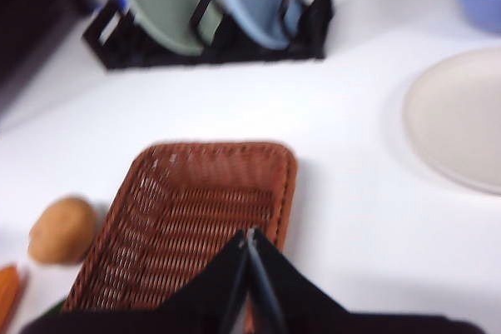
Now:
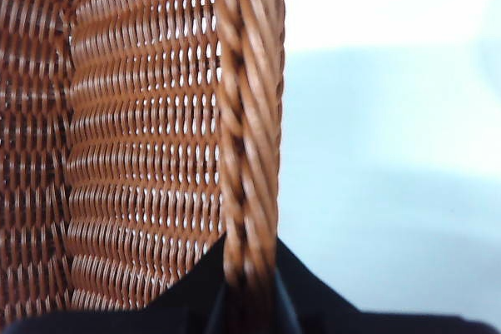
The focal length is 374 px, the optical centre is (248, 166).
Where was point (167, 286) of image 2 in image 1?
on the gripper
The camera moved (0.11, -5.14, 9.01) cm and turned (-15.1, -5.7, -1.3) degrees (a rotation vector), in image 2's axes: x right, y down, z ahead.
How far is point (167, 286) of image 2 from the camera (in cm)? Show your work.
In image 1: it moves with the camera, so can't triangulate
Depth ≈ 8.9 cm
